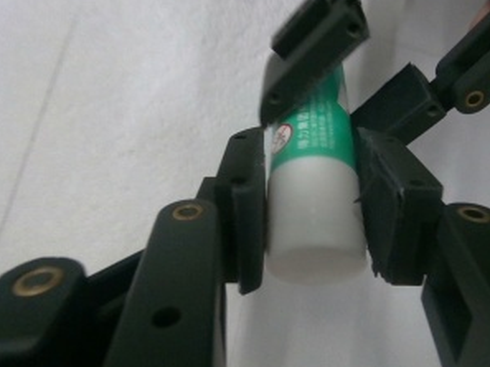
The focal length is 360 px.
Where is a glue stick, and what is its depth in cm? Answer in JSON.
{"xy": [314, 214], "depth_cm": 8.8}
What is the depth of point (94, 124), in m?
0.140
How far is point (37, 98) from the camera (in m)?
0.139
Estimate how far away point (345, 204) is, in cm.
9.0
